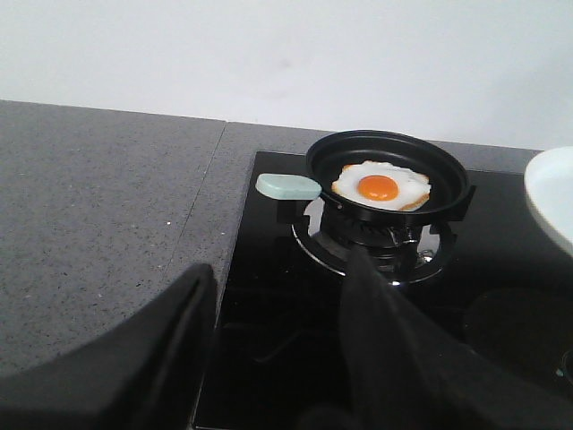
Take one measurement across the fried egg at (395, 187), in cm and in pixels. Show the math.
Physical size ≈ 9.0 cm
Edges: (340, 174), (428, 196)
Size in the image = √((428 - 340)² + (196 - 174)²) = 91 px
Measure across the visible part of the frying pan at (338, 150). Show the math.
Physical size ≈ 16.3 cm
Edges: (306, 158), (470, 199)
Size in the image = √((470 - 306)² + (199 - 158)²) = 169 px
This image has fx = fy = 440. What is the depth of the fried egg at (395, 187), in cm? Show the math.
Distance from the camera = focal length · physical size / size in the image = 440 · 9.0 / 91 = 43.5 cm
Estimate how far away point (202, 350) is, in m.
0.110
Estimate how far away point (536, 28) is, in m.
0.613
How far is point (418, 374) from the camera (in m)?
0.076
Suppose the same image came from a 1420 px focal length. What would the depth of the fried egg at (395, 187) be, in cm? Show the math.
Distance from the camera = focal length · physical size / size in the image = 1420 · 9.0 / 91 = 140.4 cm
